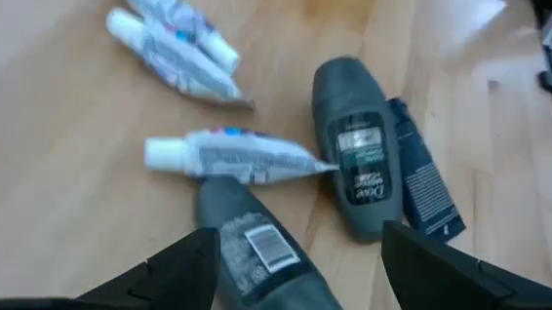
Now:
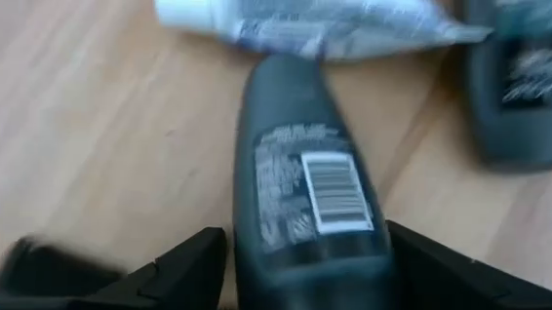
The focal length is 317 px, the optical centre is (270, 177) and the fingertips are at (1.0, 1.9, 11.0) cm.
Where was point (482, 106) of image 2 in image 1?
[345, 205]
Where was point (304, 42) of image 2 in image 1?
[241, 174]
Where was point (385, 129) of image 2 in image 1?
[296, 224]
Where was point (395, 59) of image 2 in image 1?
[295, 183]
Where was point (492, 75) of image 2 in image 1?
[347, 186]
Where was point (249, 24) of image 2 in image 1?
[207, 165]
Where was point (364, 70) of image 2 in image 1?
[278, 190]
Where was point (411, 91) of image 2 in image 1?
[306, 200]
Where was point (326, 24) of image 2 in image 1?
[252, 164]
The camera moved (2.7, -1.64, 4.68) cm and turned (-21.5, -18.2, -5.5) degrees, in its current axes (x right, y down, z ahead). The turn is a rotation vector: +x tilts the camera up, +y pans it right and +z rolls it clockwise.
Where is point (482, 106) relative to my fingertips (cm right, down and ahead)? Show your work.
In image 1: (345, 205)
Lens distortion: small
With the camera's turn undone = (345, 205) rotated by (21.5, 18.2, 5.5) degrees = (473, 92)
Parallax in y = 92 − 106 = -14 px
Pixels from centre = 92 − 177 = -85 px
Depth = (focal length × move down − pixels from centre × move ahead) / parallax = (317 × (-1.64) − (-85) × 4.68) / (-14) = (-519.88 − (-397.8)) / (-14) = -122.08 / (-14) = 8.7 cm
Right of the camera = (x − centre x) × depth / focal length = (482 − 270) × 8.7 / 317 = 5.8 cm
Down from the camera = (y − centre y) × depth / focal length = (106 − 177) × 8.7 / 317 = -1.9 cm
From the fingertips = (right, down, depth) − fingertips = (5.8, -1.9, 8.7) − (1.0, 1.9, 11.0) = (4.8, -3.8, -2.3) cm
Between the fingers? no
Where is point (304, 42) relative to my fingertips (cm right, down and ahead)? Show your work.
In image 1: (241, 174)
Lens distortion: small
With the camera's turn undone = (241, 174) rotated by (21.5, 18.2, 5.5) degrees = (353, 48)
Parallax in x = 353 − 304 = 49 px
Pixels from centre = 353 − 270 = 83 px
Depth = (focal length × move right − pixels from centre × move ahead) / parallax = (317 × 2.7 − 83 × 4.68) / 49 = (855.9 − 388.44) / 49 = 467.46 / 49 = 9.5 cm
Right of the camera = (x − centre x) × depth / focal length = (304 − 270) × 9.5 / 317 = 1.0 cm
Down from the camera = (y − centre y) × depth / focal length = (42 − 177) × 9.5 / 317 = -4.0 cm
From the fingertips = (right, down, depth) − fingertips = (1.0, -4.0, 9.5) − (1.0, 1.9, 11.0) = (0.0, -5.9, -1.5) cm
Between the fingers? no
